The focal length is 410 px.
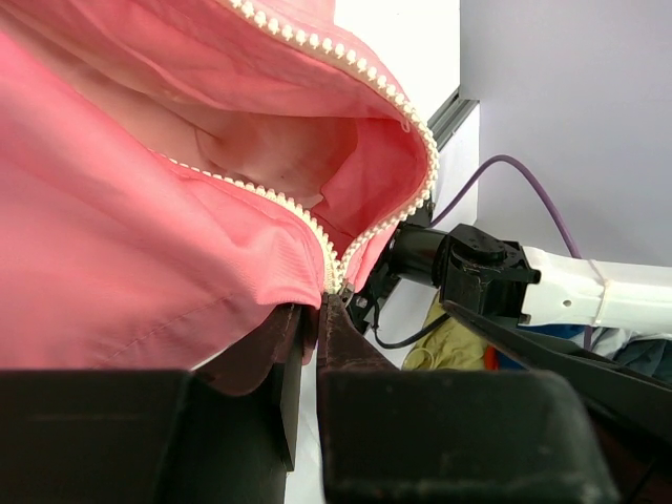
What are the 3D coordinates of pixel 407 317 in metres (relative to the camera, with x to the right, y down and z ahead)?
(0.117, 0.090, 0.606)

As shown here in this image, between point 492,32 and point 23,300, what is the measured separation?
58.7 cm

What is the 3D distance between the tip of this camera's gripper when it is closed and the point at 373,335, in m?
0.374

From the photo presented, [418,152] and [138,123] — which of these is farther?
[138,123]

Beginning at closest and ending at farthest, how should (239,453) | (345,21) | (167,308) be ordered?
(239,453)
(167,308)
(345,21)

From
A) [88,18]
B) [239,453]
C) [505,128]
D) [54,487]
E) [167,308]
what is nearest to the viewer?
[54,487]

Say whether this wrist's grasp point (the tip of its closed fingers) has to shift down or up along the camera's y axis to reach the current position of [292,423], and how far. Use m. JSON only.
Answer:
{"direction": "down", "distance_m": 0.025}

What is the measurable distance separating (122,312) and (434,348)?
0.614 meters

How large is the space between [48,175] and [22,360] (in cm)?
7.9

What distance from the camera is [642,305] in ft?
1.193

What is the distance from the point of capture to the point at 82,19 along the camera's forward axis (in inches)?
4.58

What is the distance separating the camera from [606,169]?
56.4cm

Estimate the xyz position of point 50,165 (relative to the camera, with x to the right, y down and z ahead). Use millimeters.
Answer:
(-82, -27, 121)

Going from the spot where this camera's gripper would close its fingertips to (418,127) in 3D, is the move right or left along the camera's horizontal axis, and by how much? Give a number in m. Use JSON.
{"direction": "right", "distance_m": 0.031}

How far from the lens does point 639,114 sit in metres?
0.502

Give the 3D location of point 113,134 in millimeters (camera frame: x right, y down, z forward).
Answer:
(-64, -36, 123)

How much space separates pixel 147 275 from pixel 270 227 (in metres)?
0.049

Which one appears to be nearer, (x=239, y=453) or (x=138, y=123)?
(x=239, y=453)

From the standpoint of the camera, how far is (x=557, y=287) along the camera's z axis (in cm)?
36.5

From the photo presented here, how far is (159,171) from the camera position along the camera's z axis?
0.126m

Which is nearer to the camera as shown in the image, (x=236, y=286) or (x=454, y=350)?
(x=236, y=286)

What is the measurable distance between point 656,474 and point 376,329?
0.365 meters

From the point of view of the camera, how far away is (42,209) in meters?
0.131

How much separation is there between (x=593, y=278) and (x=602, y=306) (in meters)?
0.026

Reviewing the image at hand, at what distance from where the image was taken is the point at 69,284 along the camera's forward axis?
0.476 ft

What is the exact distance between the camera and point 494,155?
2.138 feet

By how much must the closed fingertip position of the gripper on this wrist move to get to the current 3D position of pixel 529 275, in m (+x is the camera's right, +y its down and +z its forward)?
(0.184, 0.001, 0.214)
